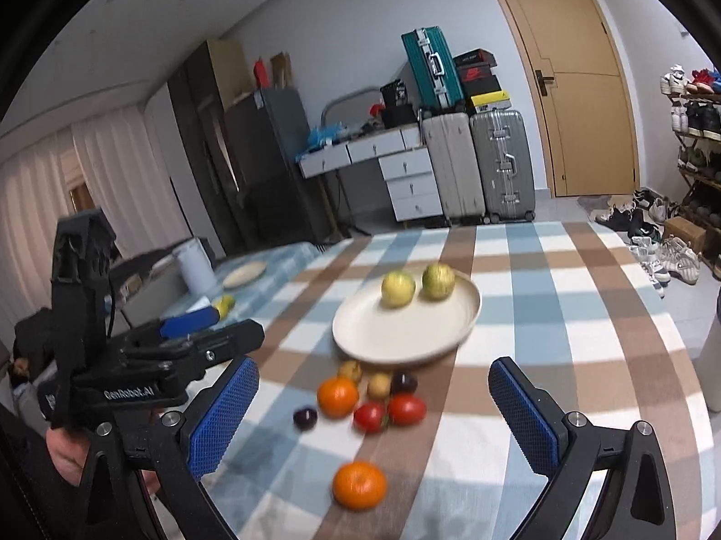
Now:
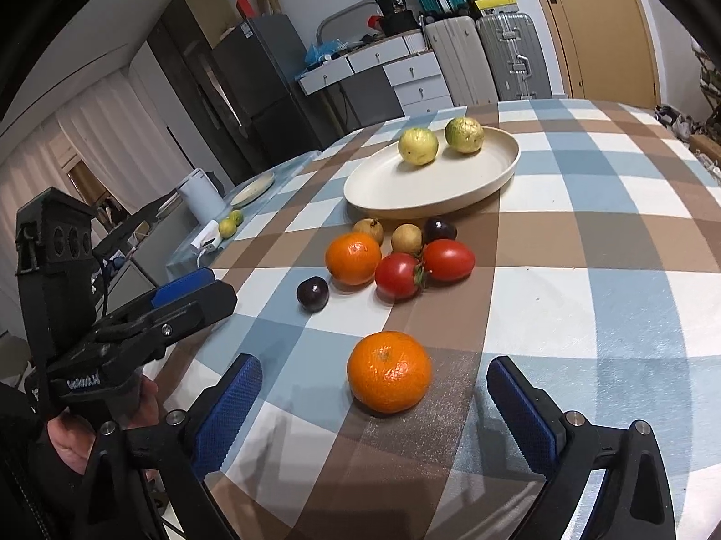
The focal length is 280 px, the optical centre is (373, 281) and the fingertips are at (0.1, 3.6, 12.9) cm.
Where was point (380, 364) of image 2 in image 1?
[354, 482]
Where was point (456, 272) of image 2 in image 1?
[412, 419]
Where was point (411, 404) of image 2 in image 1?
[373, 505]
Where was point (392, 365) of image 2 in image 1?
[361, 482]
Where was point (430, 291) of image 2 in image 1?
[392, 429]
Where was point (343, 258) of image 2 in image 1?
[330, 399]
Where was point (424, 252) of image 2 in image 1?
[390, 402]
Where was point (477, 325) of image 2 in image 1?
[422, 458]
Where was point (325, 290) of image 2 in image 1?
[315, 416]
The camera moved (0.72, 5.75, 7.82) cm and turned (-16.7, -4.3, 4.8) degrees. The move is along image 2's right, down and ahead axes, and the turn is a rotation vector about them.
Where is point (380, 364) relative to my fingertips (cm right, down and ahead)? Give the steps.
In image 1: (354, 482)
Lens distortion: too large to triangulate
Depth ≈ 13.0 cm
Right of the camera ≈ 0.4 cm
Down from the camera ≈ 4.0 cm
From the fingertips = (right, down, depth) - fingertips = (0.4, 4.0, 13.0) - (0.1, 3.6, 12.9) = (0.3, 0.4, 0.1) cm
If I closed now, would that point be between the fingertips? yes
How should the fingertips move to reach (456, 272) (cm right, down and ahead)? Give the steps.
In image 1: (412, 419)
Lens distortion: too large to triangulate
Depth ≈ 17.6 cm
Right of the camera ≈ 5.4 cm
Down from the camera ≈ -0.6 cm
From the fingertips = (right, down, depth) - fingertips = (5.4, -0.6, 17.6) - (0.1, 3.6, 12.9) = (5.3, -4.2, 4.7) cm
If I closed now, would that point be between the fingertips? no
